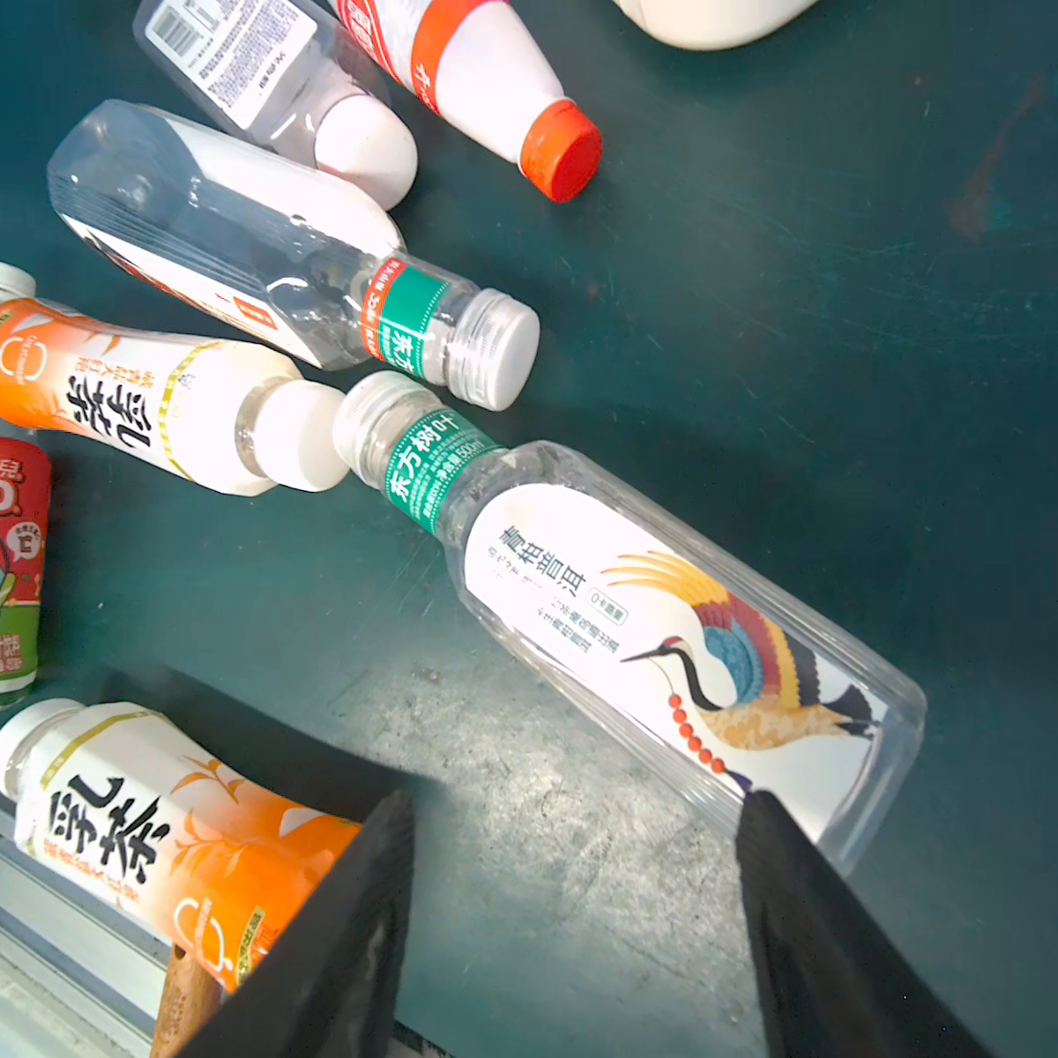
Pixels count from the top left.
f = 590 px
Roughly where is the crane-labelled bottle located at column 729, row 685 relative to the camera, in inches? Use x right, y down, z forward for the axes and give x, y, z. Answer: [1.6, 1.8, 5.9]
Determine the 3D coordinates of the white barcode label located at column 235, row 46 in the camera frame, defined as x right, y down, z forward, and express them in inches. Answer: [-5.7, -7.2, 10.2]
